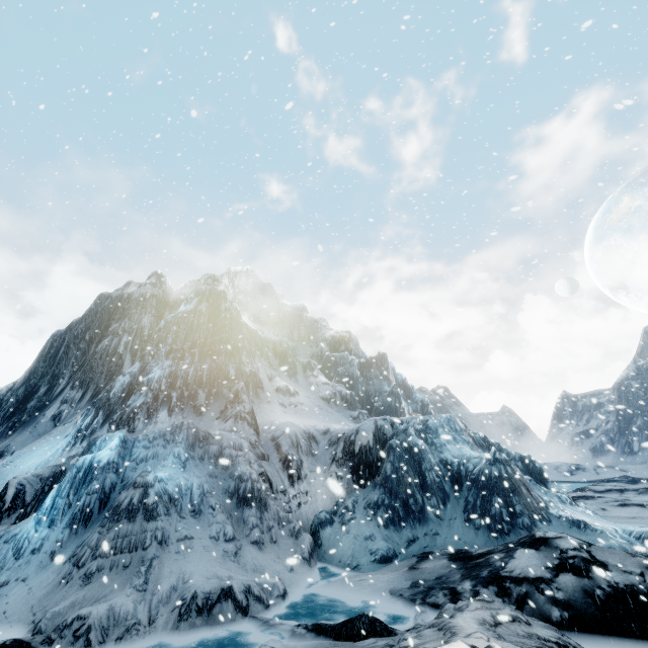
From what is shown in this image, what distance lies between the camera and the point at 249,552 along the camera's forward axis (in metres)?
9.48

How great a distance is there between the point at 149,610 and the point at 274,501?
241 inches

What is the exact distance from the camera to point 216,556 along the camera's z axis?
8.74 meters

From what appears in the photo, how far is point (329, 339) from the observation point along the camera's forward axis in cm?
3944

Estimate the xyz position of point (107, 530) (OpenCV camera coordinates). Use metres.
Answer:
(-5.62, 5.36, 8.43)

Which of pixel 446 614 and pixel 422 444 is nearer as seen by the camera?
pixel 446 614

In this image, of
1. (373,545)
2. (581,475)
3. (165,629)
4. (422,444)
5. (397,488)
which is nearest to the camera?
(165,629)

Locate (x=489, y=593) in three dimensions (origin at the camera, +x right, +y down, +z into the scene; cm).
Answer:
(358, 583, 700)

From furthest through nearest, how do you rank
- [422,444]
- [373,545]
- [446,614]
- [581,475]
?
[581,475] > [422,444] > [373,545] > [446,614]

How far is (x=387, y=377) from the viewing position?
34469 millimetres

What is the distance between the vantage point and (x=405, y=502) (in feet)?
40.8

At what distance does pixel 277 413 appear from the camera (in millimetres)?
22000

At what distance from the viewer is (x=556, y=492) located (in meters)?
13.9

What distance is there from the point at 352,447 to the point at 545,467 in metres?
56.1

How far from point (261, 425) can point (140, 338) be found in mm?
20168

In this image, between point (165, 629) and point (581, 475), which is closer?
point (165, 629)

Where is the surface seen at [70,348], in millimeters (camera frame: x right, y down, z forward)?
(-23717, 2320, 30297)

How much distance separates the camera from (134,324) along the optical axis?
33188mm

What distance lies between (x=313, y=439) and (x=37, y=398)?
25.2m

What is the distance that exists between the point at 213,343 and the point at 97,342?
15.4 meters

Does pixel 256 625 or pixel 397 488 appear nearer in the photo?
pixel 256 625

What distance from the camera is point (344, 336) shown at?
3928 cm

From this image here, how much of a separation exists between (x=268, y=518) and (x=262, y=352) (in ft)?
64.2
